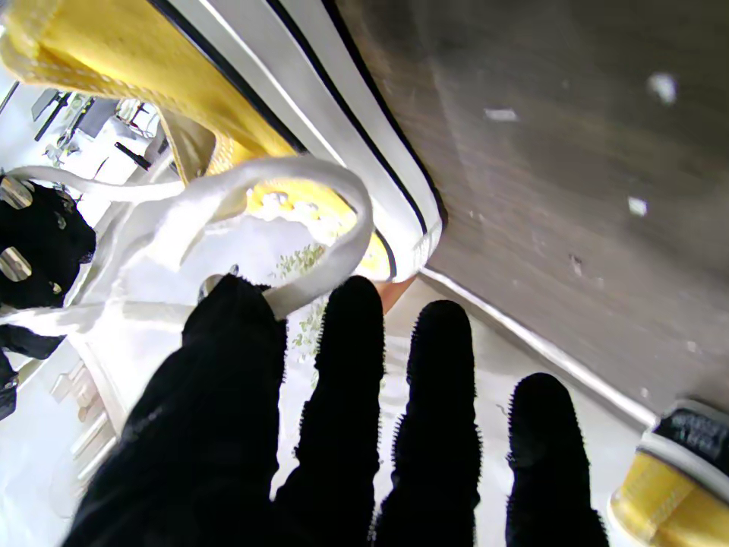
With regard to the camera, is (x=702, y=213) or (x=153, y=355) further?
(x=153, y=355)

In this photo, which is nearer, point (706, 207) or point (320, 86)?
point (706, 207)

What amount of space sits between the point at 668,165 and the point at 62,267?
21.3cm

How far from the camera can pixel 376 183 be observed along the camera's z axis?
16.3cm

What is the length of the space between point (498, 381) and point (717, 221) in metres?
0.42

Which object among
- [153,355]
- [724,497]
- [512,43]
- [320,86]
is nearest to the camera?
[512,43]

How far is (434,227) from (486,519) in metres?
0.37

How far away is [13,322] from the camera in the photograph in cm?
14.5

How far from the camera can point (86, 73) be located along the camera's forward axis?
0.323 feet

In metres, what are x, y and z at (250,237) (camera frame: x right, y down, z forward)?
(-0.204, -0.064, 0.729)

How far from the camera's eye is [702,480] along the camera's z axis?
0.587 feet

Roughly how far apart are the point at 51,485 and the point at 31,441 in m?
0.11

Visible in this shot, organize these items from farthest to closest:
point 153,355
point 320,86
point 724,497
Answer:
point 153,355, point 724,497, point 320,86

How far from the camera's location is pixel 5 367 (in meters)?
0.14

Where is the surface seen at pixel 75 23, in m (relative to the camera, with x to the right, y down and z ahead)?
(-0.065, -0.056, 0.090)

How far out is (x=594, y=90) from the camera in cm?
7.8

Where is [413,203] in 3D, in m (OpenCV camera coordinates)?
(0.020, -0.030, 0.184)

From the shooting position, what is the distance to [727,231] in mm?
85

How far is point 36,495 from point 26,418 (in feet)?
0.52

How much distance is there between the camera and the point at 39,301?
159 mm

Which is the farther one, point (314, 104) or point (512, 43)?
point (314, 104)

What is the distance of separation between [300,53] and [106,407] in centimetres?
79.1

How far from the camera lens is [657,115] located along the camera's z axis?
0.07 m
